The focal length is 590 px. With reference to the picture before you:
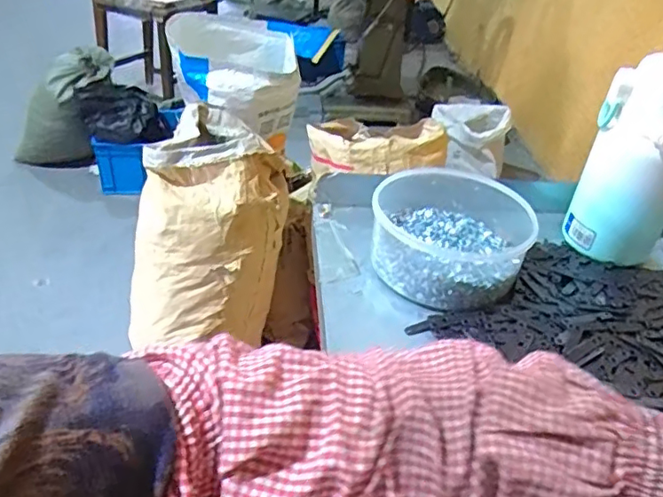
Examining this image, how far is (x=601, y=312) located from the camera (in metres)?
0.519

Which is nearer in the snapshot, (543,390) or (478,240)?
(543,390)

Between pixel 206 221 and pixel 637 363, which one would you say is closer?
pixel 637 363

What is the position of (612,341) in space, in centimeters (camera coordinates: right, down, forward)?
(23.4, 7.7, 48.7)

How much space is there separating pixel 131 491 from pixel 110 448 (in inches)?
0.75

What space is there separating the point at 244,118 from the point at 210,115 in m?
0.123

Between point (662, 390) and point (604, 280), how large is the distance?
147 millimetres

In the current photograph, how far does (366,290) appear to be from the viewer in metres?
0.545

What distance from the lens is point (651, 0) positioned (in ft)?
6.290

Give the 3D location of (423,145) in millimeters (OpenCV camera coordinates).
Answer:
(204, -227, 1295)

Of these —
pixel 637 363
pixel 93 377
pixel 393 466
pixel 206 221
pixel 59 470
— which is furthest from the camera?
pixel 206 221

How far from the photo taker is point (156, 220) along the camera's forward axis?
121.2cm

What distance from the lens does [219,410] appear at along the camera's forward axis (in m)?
0.269

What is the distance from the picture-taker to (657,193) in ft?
1.848

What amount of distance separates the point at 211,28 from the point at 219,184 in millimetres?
677

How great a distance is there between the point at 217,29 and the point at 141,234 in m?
0.741

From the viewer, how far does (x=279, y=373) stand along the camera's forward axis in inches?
11.30

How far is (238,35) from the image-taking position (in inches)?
67.14

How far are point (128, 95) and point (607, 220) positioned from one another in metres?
1.907

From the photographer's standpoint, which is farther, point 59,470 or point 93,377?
point 93,377

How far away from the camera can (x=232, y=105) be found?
149.3 cm

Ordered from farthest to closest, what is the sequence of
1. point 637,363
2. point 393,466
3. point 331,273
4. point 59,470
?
point 331,273, point 637,363, point 393,466, point 59,470

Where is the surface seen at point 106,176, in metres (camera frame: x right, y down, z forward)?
(-0.876, -0.282, 2.284)
